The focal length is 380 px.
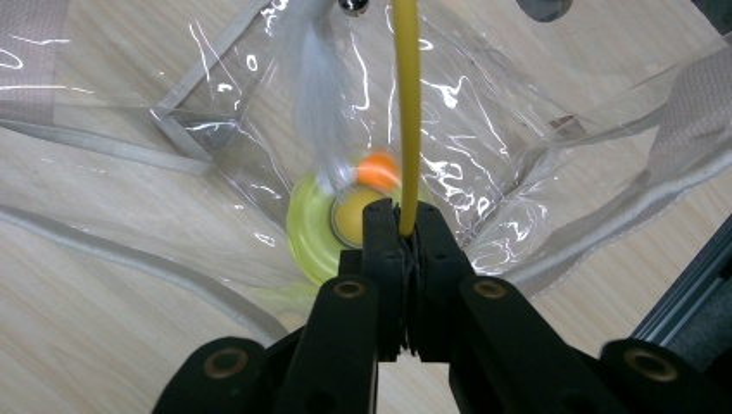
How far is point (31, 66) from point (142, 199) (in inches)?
4.10

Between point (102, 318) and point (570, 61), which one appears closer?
point (102, 318)

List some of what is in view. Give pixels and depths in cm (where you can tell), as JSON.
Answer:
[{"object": "bag", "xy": [484, 130], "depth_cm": 29.3}, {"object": "thin yellow cord", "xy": [406, 104]}, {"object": "blurred white strip", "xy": [313, 95], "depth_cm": 27.8}]

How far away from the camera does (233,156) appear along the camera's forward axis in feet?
0.899

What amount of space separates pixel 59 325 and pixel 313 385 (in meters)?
0.310

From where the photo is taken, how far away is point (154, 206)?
27.1 centimetres

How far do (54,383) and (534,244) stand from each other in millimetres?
374

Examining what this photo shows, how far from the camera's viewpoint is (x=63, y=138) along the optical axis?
20.2 centimetres

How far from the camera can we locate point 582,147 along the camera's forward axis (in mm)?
301

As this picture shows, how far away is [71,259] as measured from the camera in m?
0.267

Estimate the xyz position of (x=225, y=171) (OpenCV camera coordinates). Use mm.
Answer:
(-102, -26, 274)

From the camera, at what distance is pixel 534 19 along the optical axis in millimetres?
296

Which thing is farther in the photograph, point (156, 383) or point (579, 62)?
point (579, 62)

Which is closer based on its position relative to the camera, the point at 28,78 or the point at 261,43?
the point at 28,78

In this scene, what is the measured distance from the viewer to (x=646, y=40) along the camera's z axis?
1.002ft

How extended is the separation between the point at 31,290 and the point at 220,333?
0.134 m

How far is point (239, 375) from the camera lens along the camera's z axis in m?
0.054

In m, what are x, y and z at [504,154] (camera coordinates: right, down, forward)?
(0.109, -0.041, 0.293)
